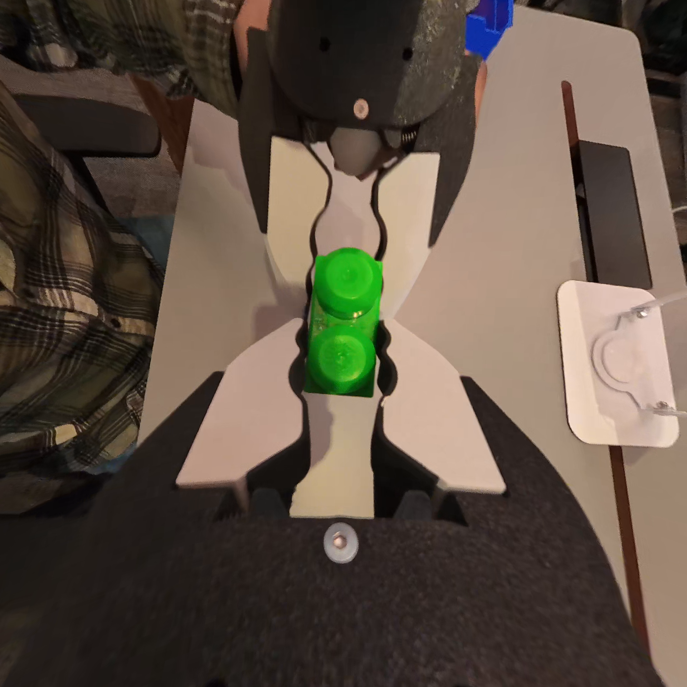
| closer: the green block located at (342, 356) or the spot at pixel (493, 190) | the green block located at (342, 356) |
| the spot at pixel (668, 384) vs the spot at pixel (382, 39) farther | the spot at pixel (668, 384) |
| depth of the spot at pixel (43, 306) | 27.7 cm |
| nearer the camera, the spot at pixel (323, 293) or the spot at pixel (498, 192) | the spot at pixel (323, 293) |
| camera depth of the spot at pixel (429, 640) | 4.0 cm |
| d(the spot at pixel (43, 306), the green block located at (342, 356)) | 33.7 cm |
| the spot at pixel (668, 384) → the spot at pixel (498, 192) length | 36.5 cm |
